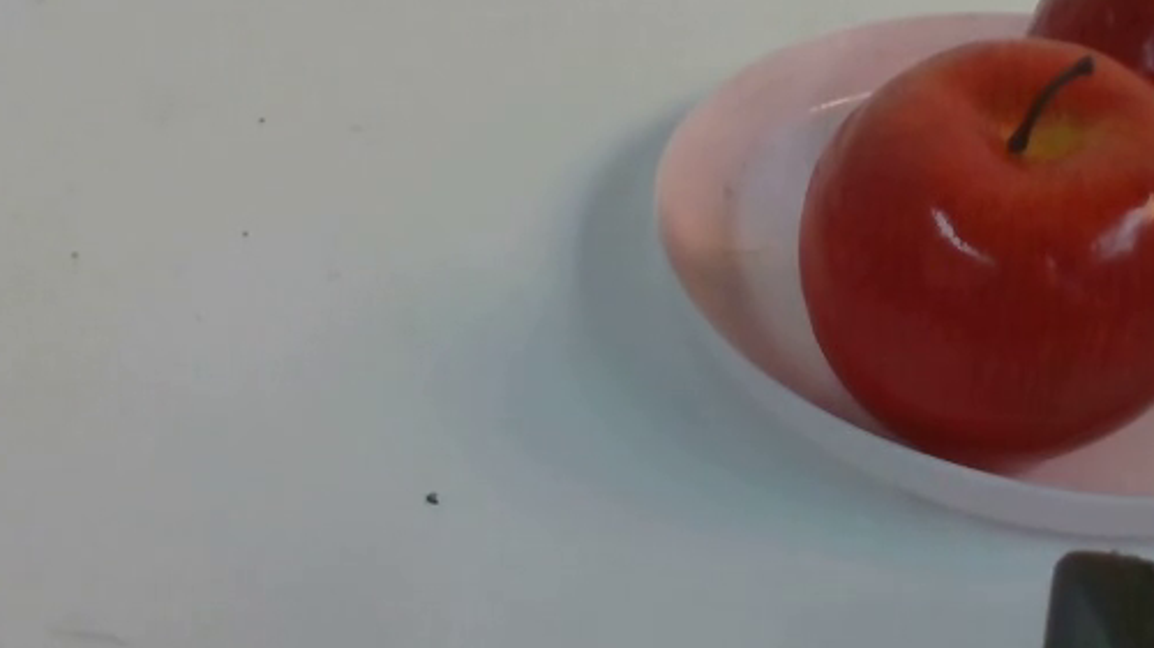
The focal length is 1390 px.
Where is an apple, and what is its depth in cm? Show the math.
Location: (1016, 227)
Edge pixels: (939, 56), (1091, 437)
Apparent size = sqrt((1091 - 939)^2 + (437 - 56)^2) = 410 px
Physical size: about 7.6 cm
Depth = focal length * physical size / apparent size = 1390 * 7.6 / 410 = 25.8 cm
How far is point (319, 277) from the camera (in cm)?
32.8
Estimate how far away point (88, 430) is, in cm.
29.1
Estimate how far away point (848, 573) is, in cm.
26.4
